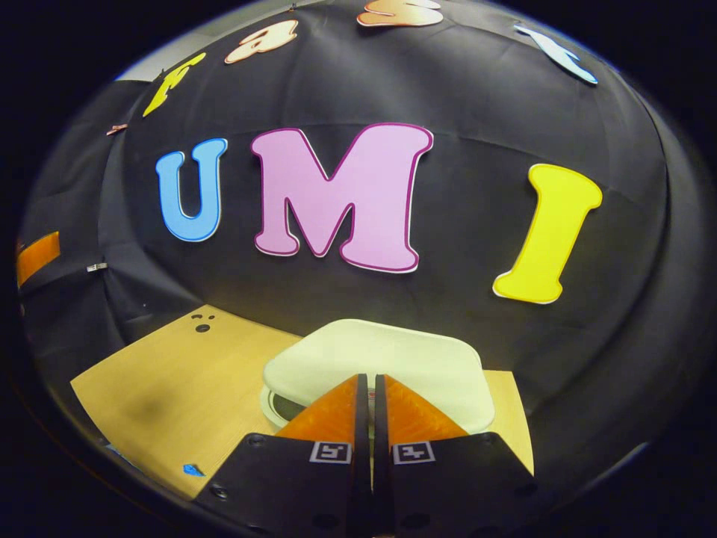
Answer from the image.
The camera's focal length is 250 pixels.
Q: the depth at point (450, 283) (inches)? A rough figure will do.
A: 16 in
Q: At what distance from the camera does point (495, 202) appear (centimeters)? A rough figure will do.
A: 32 cm
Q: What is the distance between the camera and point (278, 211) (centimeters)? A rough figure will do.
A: 44 cm
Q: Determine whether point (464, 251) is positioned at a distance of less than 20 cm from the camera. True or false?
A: false
